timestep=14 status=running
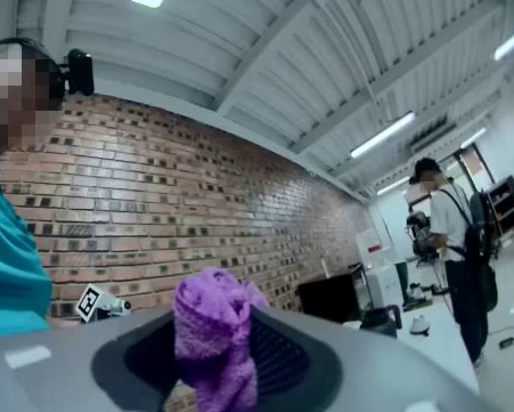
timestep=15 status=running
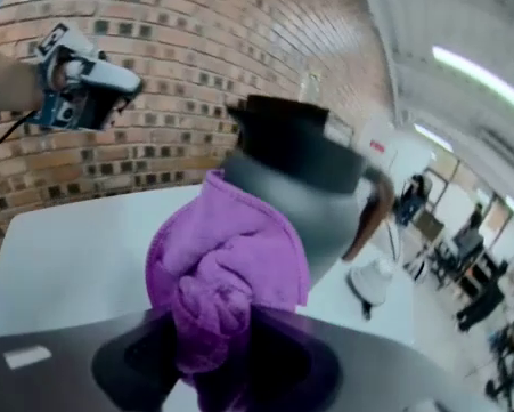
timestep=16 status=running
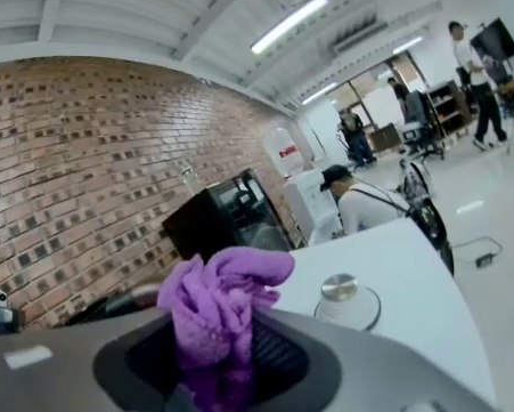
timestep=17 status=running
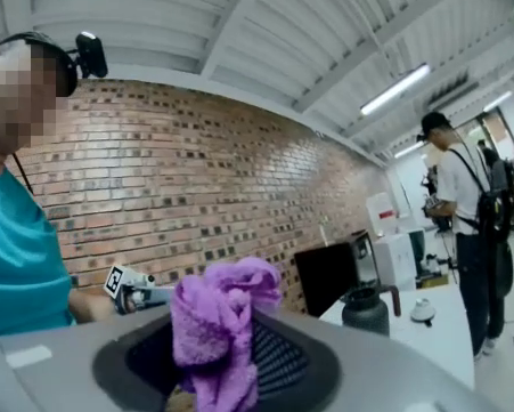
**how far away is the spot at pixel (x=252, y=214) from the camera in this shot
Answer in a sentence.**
The spot at pixel (x=252, y=214) has a depth from the camera of 1.11 m.

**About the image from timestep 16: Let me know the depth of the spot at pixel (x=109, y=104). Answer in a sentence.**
Measured from the camera, the spot at pixel (x=109, y=104) is 0.74 m away.

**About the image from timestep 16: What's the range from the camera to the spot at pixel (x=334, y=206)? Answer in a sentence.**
The range from the camera to the spot at pixel (x=334, y=206) is 1.55 m.

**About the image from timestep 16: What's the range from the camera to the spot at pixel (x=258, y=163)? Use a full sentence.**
The distance between the camera and the spot at pixel (x=258, y=163) comes out to 1.99 m.

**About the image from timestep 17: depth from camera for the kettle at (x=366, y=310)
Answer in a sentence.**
The range from the camera to the kettle at (x=366, y=310) is 0.39 m.

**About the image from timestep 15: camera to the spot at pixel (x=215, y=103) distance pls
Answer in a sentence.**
The distance from the camera to the spot at pixel (x=215, y=103) is 0.68 m.

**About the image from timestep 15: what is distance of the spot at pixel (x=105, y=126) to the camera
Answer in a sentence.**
The estimated depth of the spot at pixel (x=105, y=126) from the camera is 0.18 m.

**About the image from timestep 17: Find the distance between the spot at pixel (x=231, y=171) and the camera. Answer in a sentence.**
By my estimate, the spot at pixel (x=231, y=171) is 1.12 m from the camera.

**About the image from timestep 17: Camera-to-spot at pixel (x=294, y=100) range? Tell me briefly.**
The spot at pixel (x=294, y=100) sits 2.39 m from the camera.

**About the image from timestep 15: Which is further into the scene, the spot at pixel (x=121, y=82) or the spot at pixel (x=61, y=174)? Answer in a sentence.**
From the camera's viewpoint, the farther of the spot at pixel (x=121, y=82) and the spot at pixel (x=61, y=174) is the spot at pixel (x=61, y=174).

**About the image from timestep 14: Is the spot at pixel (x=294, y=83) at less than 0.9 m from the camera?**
no

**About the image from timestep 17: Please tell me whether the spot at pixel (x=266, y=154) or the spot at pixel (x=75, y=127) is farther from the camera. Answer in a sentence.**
Seen from the camera, of the spot at pixel (x=266, y=154) and the spot at pixel (x=75, y=127) the further one is the spot at pixel (x=266, y=154).

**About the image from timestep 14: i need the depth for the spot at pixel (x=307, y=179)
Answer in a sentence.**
The camera sees the spot at pixel (x=307, y=179) at a depth of 2.45 m.

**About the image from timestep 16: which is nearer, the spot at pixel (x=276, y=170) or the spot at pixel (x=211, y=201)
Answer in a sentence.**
Of the spot at pixel (x=276, y=170) and the spot at pixel (x=211, y=201), the lower depth value goes to the spot at pixel (x=211, y=201).

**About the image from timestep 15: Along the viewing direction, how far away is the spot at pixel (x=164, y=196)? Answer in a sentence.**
The camera is separated from the spot at pixel (x=164, y=196) by 0.35 m.

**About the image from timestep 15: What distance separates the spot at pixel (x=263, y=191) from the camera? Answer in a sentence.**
Seen from the camera, the spot at pixel (x=263, y=191) lies at a depth of 0.11 m.

